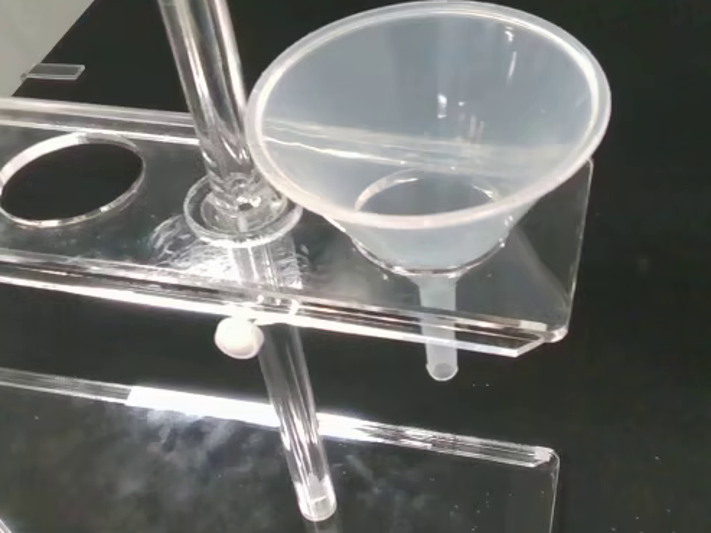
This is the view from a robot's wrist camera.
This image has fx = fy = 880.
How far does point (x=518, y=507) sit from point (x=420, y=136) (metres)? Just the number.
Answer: 0.193
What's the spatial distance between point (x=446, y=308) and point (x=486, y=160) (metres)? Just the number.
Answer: 0.048
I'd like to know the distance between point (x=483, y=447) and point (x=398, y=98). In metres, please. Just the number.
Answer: 0.204
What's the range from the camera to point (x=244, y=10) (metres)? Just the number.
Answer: 0.732
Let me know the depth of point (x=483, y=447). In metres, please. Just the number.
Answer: 0.399
